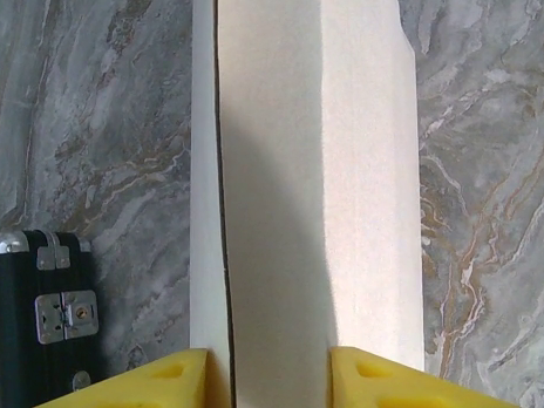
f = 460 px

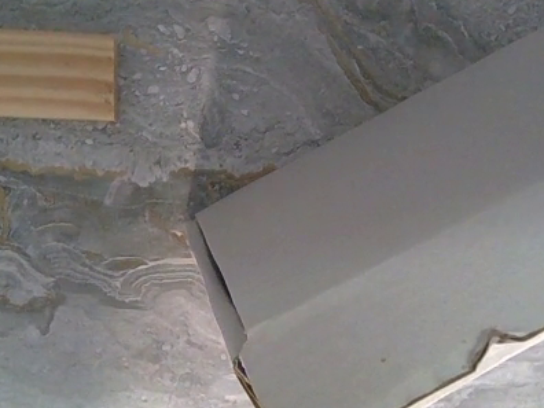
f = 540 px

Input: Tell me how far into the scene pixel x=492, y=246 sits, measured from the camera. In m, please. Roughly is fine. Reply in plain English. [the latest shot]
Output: About 0.09 m.
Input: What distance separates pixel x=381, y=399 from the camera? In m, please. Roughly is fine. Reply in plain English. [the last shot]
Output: About 0.08 m from the camera.
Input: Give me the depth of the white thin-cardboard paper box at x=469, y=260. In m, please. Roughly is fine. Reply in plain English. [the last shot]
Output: 0.09 m, roughly.
